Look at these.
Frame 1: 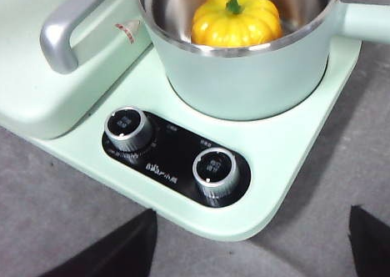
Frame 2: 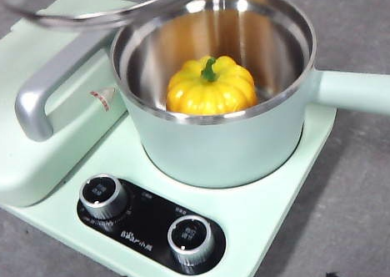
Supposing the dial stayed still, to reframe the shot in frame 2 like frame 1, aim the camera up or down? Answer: down
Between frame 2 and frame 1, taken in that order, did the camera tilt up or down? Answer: down
